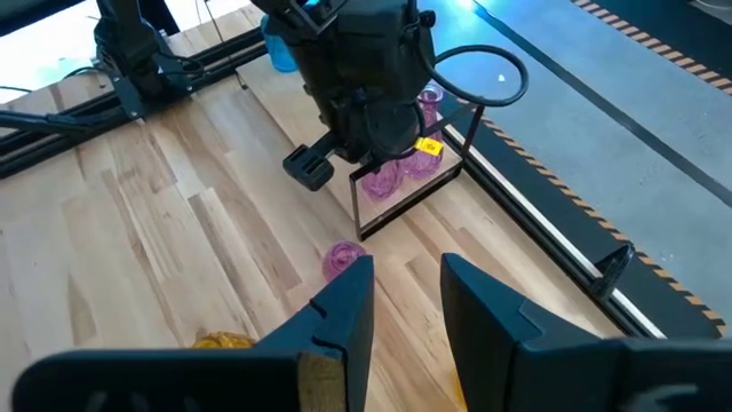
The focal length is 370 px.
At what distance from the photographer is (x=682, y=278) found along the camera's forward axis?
139.9 centimetres

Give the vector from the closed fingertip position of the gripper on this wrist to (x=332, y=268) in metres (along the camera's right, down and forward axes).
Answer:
(-0.060, 0.055, 0.329)

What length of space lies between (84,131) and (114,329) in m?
0.366

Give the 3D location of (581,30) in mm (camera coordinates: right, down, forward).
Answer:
(1164, -988, 2074)

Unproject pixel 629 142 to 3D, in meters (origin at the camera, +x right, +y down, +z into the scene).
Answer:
(1.180, -0.293, 1.706)

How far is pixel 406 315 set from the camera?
516 mm

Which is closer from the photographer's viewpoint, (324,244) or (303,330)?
(303,330)

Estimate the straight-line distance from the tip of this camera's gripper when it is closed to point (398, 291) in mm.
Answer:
435

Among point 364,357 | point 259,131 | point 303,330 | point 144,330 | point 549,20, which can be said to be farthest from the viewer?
point 549,20

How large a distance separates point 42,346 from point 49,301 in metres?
0.062

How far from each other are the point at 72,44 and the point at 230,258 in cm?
66.0

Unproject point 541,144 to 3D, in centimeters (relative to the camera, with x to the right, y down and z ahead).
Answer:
(77.1, -28.2, 171.1)

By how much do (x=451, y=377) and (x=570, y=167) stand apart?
1456mm

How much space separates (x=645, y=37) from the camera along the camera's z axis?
6.663 ft

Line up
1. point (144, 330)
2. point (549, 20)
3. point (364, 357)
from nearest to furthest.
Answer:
point (364, 357) → point (144, 330) → point (549, 20)

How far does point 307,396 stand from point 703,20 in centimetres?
295.4

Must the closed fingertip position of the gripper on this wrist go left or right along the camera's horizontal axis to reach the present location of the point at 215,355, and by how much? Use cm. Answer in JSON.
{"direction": "left", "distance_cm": 2.6}

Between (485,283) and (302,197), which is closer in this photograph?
(485,283)

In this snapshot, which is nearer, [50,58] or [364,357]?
[364,357]

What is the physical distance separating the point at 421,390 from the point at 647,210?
1.535 meters

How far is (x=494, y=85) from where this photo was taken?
6.211ft

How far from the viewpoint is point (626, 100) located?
182.7 centimetres

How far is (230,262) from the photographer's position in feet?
1.818

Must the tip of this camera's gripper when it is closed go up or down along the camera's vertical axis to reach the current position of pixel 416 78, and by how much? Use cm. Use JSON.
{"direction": "up", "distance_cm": 12.4}

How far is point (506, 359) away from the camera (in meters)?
0.065

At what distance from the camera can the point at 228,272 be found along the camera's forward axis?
0.547 m

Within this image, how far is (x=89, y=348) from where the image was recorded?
49.8 centimetres
